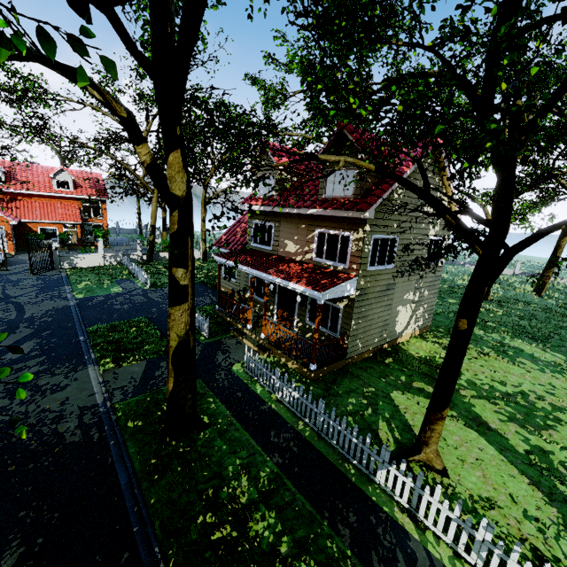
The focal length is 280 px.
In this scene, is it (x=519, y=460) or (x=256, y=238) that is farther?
(x=256, y=238)

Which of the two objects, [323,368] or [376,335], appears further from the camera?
[376,335]

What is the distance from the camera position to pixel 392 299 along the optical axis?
43.2ft

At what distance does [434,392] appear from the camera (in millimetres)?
6941

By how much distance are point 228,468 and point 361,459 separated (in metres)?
3.42

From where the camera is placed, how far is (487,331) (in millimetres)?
17469

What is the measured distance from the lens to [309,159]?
7.61 metres

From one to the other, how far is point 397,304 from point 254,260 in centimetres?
722

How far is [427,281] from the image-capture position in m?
15.1

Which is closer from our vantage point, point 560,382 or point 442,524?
point 442,524

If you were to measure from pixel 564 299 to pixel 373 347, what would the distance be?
1132 inches

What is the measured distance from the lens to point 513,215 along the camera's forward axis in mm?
19516

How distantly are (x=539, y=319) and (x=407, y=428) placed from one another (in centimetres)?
1959

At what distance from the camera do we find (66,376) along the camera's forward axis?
396 inches

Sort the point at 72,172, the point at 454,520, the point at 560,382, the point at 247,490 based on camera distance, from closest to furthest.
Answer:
the point at 454,520 → the point at 247,490 → the point at 560,382 → the point at 72,172

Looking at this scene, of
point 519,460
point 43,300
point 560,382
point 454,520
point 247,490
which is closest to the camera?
point 454,520

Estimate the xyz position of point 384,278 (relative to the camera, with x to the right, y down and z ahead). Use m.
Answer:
(4.38, -0.21, 12.24)

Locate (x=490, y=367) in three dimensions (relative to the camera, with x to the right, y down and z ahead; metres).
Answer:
(9.45, 3.82, 12.95)

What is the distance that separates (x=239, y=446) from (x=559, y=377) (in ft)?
46.7

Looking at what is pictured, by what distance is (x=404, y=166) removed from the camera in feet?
36.2

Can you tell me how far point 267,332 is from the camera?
12883 millimetres

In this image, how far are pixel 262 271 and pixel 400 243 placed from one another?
617 centimetres

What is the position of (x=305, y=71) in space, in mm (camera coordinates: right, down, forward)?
(632, -6180, 8258)
